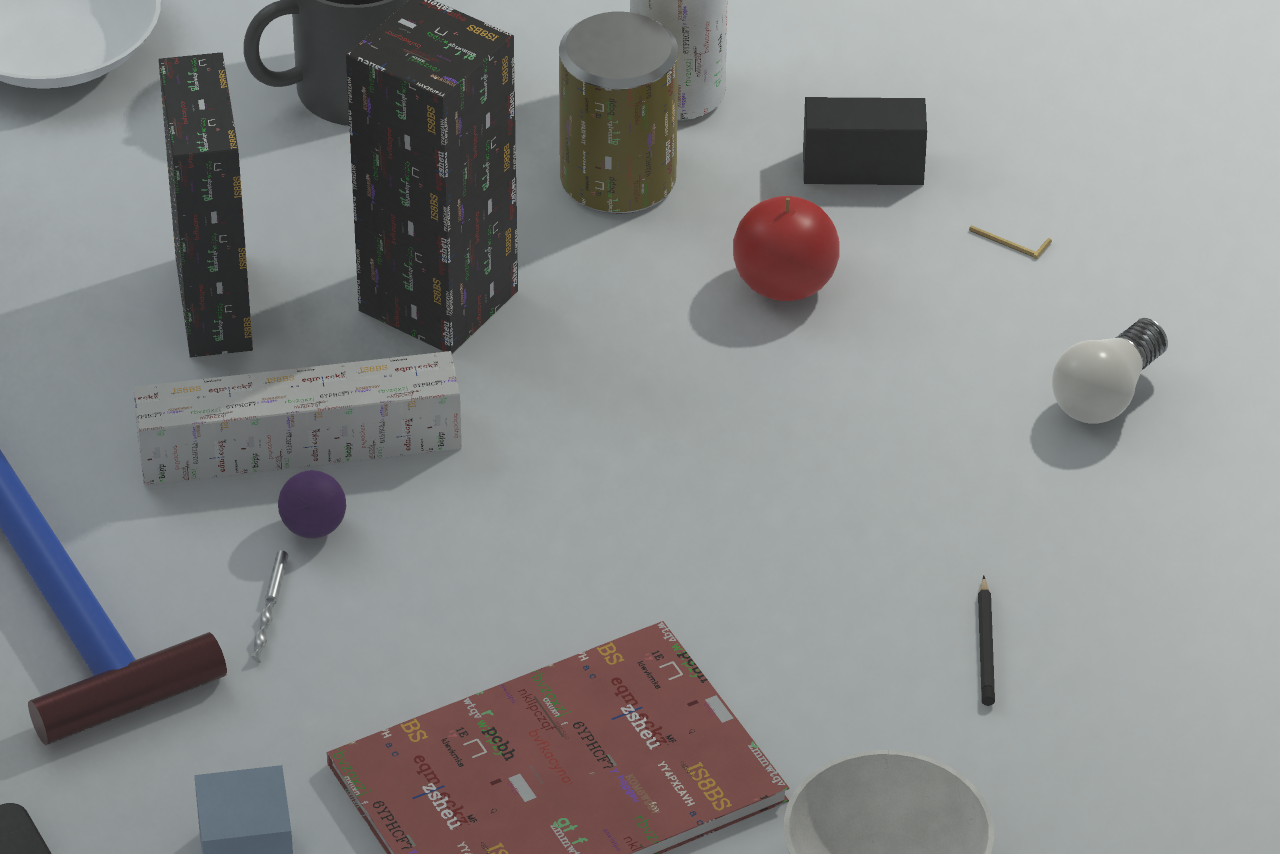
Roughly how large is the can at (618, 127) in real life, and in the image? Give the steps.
Actual span ≈ 12.6 cm
Endpoints: (618, 12), (618, 213)
Span in pixels = 213 - 12 = 201 px
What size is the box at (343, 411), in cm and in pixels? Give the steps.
Actual span ≈ 19.0 cm
Endpoints: (138, 435), (459, 399)
Span in pixels = √((459 - 138)² + (435 - 399)²) = 323 px
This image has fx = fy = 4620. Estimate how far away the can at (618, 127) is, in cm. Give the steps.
Distance = focal length · actual span / span in pixels = 4620 · 12.6 / 201 = 289.6 cm
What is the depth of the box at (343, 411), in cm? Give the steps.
Distance = focal length · actual span / span in pixels = 4620 · 19.0 / 323 = 271.8 cm
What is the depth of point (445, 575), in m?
2.681
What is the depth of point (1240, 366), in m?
2.813
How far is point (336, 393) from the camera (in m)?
2.725
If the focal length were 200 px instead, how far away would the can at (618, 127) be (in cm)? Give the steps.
Distance = focal length · actual span / span in pixels = 200 · 12.6 / 201 = 12.5 cm
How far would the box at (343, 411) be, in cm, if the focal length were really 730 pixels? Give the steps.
Distance = focal length · actual span / span in pixels = 730 · 19.0 / 323 = 42.9 cm
